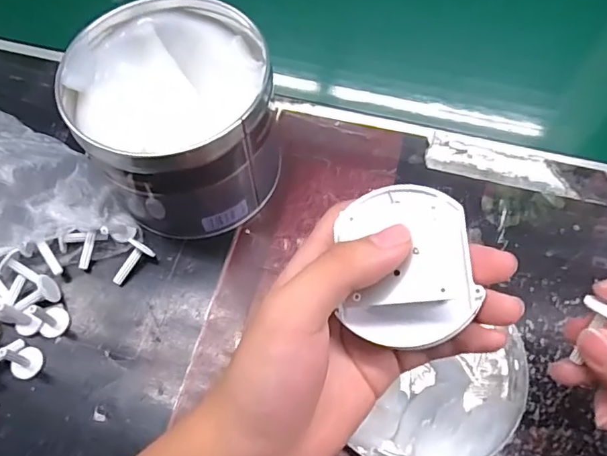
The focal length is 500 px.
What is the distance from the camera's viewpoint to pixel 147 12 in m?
0.338

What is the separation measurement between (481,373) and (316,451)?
0.146m

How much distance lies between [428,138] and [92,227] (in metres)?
0.260

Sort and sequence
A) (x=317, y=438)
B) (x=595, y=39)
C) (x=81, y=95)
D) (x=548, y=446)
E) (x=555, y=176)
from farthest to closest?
(x=595, y=39) > (x=555, y=176) > (x=81, y=95) > (x=548, y=446) > (x=317, y=438)

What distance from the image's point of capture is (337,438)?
0.222 metres

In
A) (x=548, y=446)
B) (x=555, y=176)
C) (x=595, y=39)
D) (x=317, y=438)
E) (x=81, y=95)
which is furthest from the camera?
(x=595, y=39)

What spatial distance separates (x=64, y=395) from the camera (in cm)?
32.1

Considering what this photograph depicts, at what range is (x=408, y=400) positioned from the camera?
0.304 metres

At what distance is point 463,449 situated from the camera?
288 millimetres

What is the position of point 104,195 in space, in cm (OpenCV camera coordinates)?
(-14.2, -2.3, 35.4)

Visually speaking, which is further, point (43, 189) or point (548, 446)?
point (43, 189)

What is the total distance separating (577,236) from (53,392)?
37.1 cm

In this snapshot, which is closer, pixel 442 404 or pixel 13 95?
pixel 442 404

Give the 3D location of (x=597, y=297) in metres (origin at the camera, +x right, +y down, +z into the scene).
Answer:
(0.136, 0.033, 0.236)

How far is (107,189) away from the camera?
0.356 meters

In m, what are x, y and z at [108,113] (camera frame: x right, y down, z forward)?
(-0.133, -0.078, 0.342)

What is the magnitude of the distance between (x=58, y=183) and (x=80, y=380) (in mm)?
136

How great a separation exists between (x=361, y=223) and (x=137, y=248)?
0.192 m

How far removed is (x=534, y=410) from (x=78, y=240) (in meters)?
0.317

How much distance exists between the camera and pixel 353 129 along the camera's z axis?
409 mm

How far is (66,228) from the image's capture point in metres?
0.345

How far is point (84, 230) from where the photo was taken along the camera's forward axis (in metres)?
0.347

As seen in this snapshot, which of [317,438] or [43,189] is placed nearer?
[317,438]
